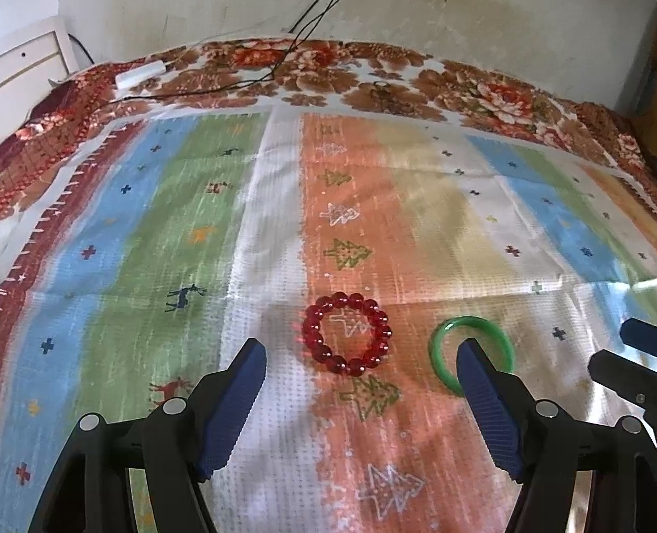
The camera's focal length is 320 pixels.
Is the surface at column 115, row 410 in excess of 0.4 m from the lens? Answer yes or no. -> No
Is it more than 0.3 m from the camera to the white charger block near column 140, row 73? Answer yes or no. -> Yes
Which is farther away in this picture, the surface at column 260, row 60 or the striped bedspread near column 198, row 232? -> The surface at column 260, row 60
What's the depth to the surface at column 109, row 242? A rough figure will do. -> Approx. 0.28 m
